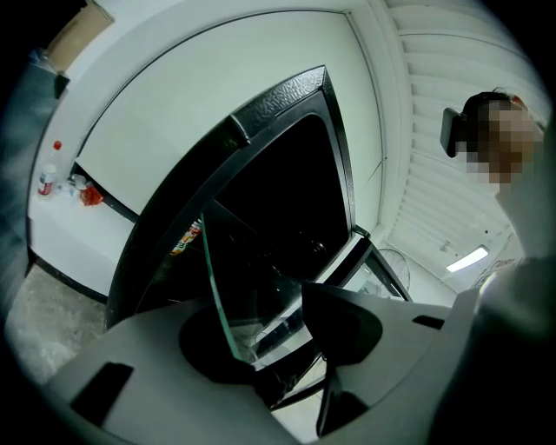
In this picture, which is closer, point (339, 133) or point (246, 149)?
point (246, 149)

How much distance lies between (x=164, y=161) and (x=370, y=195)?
84.22 inches

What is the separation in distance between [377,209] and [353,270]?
2.55 m

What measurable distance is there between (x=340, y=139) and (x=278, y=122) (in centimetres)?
8.5

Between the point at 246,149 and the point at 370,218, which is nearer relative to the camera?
the point at 246,149

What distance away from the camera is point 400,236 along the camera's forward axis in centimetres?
265.1

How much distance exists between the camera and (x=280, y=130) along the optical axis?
0.09 metres

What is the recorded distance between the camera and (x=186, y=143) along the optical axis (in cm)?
38.8

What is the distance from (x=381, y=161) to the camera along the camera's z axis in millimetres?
1429

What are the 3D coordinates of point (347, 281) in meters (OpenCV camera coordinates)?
(0.166, 0.145, 0.286)

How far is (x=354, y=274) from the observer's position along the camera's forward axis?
0.30 metres

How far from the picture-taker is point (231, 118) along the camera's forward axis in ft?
0.22

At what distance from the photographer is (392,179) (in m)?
1.60

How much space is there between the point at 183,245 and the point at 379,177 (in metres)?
2.24

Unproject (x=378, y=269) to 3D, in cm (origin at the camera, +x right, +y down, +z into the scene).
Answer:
(27.7, 13.4, 30.5)

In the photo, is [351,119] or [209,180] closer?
[209,180]

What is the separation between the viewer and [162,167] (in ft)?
1.21

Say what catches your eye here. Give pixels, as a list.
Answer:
- clear glass shelf [252, 295]
